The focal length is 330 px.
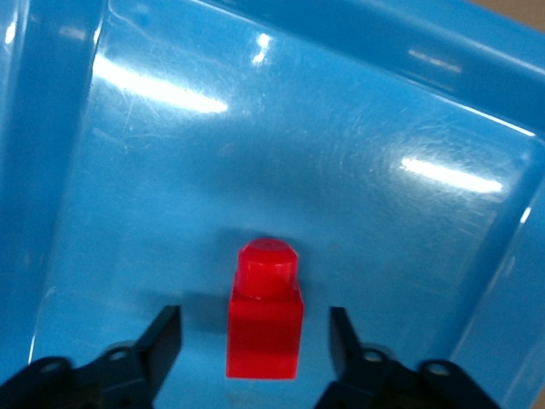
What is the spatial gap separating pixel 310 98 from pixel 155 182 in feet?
0.263

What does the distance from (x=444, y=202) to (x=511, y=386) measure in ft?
0.311

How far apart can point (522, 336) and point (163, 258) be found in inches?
7.01

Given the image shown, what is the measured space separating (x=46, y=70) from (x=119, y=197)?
0.057 m

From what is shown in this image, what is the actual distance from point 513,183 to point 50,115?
0.693 ft

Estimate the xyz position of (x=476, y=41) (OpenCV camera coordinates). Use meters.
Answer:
(0.074, -0.061, 0.120)

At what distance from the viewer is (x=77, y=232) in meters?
0.154

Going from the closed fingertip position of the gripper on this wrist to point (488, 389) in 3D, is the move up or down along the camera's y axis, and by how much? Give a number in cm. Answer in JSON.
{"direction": "down", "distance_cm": 3.0}

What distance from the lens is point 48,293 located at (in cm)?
16.0

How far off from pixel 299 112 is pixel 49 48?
99 mm

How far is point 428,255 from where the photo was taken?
6.64 inches

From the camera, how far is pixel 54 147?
0.137m

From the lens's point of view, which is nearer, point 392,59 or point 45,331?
point 392,59

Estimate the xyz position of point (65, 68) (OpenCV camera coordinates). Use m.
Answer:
(-0.082, -0.055, 0.128)

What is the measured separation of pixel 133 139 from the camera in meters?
0.146

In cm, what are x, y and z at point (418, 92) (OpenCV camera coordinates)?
(6.5, -5.3, 14.9)

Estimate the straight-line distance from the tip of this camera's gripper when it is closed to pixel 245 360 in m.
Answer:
0.024

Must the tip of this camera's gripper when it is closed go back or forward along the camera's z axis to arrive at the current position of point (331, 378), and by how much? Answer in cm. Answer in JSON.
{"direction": "forward", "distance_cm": 1.9}

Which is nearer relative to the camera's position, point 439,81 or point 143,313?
point 439,81

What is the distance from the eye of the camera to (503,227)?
6.58 inches

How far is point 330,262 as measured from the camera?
0.166 m

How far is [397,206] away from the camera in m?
0.161

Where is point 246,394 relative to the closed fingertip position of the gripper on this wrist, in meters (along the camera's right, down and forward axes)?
(-0.006, 0.042, 0.018)

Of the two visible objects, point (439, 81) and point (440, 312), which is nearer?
point (439, 81)

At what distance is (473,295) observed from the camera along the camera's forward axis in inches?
6.91
